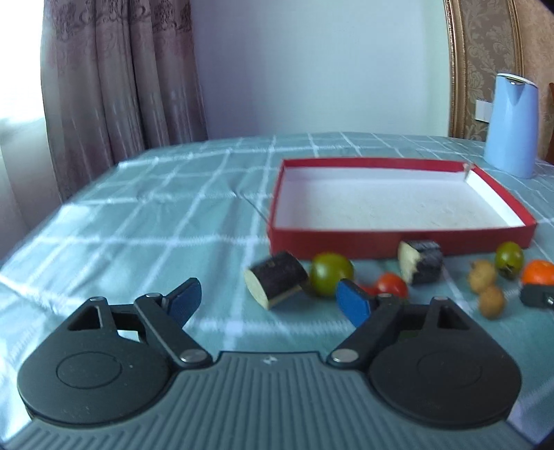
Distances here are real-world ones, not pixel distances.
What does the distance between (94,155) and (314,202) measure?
843mm

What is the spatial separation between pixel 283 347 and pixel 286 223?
149mm

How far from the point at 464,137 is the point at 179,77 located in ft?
4.427

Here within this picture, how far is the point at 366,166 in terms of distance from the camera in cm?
35.7

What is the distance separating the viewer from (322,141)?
1.881 ft

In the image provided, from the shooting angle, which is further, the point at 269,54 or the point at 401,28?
the point at 269,54

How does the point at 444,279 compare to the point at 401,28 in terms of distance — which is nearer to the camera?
the point at 444,279

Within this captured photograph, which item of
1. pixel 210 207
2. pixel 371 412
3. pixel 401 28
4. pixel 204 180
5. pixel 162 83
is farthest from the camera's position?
pixel 162 83

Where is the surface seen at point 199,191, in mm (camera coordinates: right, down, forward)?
(-106, -42, 378)

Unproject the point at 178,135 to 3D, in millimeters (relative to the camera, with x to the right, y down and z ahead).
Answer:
(-455, -417, 1187)

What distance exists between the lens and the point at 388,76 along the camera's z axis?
0.921 metres

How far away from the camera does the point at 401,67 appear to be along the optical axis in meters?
0.877

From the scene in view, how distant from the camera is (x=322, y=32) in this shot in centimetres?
91.0

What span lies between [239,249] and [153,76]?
97.7 centimetres

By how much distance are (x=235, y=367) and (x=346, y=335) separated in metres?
0.121

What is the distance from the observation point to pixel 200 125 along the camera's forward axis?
4.259ft

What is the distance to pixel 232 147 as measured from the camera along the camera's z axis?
23.03 inches

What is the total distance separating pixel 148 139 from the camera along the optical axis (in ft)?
3.174

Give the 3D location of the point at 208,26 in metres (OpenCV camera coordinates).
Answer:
(-0.310, -0.976, 1.018)

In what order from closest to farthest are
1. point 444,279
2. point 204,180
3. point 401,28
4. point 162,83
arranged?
1. point 444,279
2. point 204,180
3. point 401,28
4. point 162,83

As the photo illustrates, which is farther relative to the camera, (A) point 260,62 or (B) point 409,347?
(A) point 260,62

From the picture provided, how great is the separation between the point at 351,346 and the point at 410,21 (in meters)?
1.261

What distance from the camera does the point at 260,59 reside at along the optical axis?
1058 millimetres
